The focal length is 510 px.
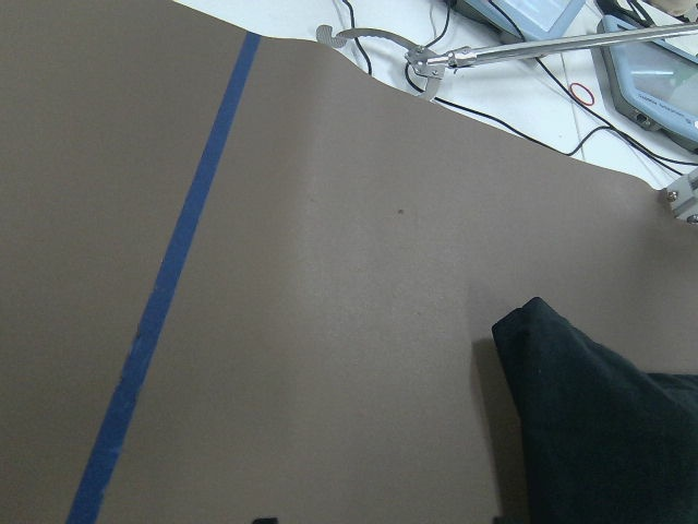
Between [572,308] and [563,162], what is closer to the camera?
[572,308]

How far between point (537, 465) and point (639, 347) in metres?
0.134

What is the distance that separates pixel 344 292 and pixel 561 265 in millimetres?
170

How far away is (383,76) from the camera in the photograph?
568mm

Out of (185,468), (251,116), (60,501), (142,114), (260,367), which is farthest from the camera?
(251,116)

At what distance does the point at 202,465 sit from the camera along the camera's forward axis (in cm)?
21.3

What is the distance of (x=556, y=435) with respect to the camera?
27.6 cm

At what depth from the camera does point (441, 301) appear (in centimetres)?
30.2

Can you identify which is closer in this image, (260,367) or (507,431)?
(260,367)

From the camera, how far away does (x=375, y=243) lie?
305 millimetres

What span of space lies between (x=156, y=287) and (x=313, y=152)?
135mm

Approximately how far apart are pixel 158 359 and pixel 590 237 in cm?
31.6

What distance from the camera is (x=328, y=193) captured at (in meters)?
0.311

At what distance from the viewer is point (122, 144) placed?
27.6 centimetres

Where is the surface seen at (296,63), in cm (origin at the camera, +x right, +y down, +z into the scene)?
(-3.8, -14.2, 35.8)

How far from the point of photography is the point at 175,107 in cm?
30.1

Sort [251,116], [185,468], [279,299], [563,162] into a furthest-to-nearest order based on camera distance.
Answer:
1. [563,162]
2. [251,116]
3. [279,299]
4. [185,468]

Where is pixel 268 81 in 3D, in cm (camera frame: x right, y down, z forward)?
(-5.4, -12.3, 34.1)

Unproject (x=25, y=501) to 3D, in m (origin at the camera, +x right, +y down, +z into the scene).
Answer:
(-0.120, 0.087, 0.186)

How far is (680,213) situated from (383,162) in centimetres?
26.9

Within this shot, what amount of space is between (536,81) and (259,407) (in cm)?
61.9

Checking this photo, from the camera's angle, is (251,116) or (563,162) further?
(563,162)

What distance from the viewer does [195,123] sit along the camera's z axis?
30.1 centimetres
